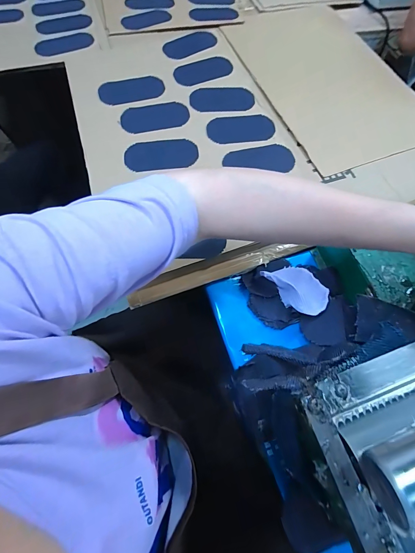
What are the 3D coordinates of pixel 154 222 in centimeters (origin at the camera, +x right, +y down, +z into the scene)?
(-4.3, -4.7, 22.8)

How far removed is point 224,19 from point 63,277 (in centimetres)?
82.6

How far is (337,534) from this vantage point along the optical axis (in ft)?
1.294

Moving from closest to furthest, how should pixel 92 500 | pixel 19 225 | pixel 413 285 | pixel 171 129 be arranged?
pixel 19 225 < pixel 92 500 < pixel 413 285 < pixel 171 129

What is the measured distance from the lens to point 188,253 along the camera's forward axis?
44.7 cm

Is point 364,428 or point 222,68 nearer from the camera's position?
point 364,428

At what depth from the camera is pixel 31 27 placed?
0.606 m

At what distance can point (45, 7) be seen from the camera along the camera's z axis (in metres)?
0.633

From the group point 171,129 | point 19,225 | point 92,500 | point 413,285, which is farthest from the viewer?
point 171,129

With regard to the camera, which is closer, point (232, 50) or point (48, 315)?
point (48, 315)

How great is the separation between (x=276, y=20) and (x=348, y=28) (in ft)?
0.772

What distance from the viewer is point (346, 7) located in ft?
2.422

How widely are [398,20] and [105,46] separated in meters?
0.872

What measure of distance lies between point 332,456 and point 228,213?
19.6 cm

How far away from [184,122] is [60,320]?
18.01 inches

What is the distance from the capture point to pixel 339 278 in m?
0.478

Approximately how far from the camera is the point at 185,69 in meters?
0.561

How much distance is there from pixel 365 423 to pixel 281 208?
0.589 feet

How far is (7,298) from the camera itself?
0.554 feet

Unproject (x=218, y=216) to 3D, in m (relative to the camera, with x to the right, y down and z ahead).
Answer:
(0.011, -0.058, 0.257)

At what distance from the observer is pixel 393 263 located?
421 millimetres

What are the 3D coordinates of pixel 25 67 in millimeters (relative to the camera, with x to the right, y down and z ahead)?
(-408, -473, 579)

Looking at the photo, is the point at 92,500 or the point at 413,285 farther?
the point at 413,285
